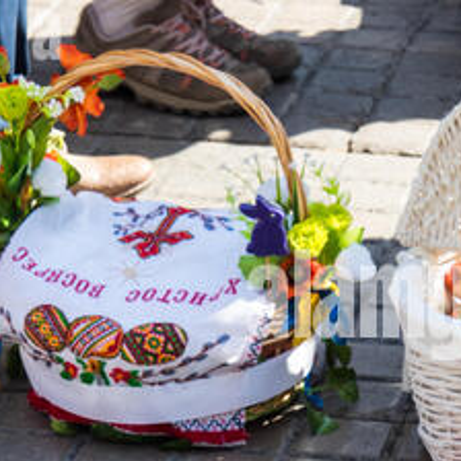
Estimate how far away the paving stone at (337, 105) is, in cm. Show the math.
Opposite edges: (296, 105), (372, 106)
True span ≈ 24.4 cm
Span in pixels = sqrt((372 - 296)^2 + (106 - 105)^2) = 76 px
Focal length ≈ 1540 px
Depth = focal length * true span / span in pixels = 1540 * 24.4 / 76 = 494.4 cm
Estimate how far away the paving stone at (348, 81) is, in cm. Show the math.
Opposite edges: (313, 78), (382, 84)
True span ≈ 23.2 cm
Span in pixels = sqrt((382 - 313)^2 + (84 - 78)^2) = 69 px
Depth = focal length * true span / span in pixels = 1540 * 23.2 / 69 = 517.8 cm
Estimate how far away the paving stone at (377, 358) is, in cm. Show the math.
Opposite edges: (353, 360), (402, 360)
True span ≈ 12.0 cm
Span in pixels = 402 - 353 = 49 px
Depth = focal length * true span / span in pixels = 1540 * 12.0 / 49 = 377.1 cm
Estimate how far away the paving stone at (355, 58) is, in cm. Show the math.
Opposite edges: (328, 57), (392, 60)
True span ≈ 22.0 cm
Span in pixels = sqrt((392 - 328)^2 + (60 - 57)^2) = 64 px
Depth = focal length * true span / span in pixels = 1540 * 22.0 / 64 = 529.4 cm
